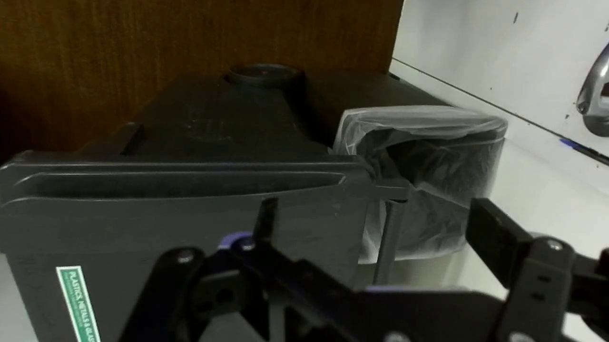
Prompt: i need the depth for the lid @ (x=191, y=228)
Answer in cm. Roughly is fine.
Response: 49 centimetres

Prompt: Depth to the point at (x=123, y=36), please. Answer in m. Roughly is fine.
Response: 1.32 metres

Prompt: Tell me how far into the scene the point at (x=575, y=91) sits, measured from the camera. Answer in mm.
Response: 623 millimetres

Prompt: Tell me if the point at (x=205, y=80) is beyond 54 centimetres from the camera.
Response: yes

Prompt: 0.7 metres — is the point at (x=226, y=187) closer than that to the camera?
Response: yes

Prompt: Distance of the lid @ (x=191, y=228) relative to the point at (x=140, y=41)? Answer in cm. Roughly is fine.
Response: 112 centimetres

